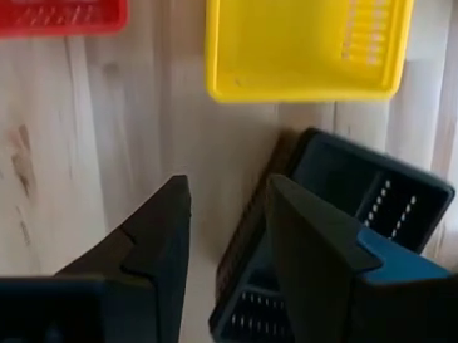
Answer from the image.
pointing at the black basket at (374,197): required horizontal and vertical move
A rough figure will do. right by 0.13 m, down by 0.11 m
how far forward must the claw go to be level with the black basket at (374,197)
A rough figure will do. 0.18 m
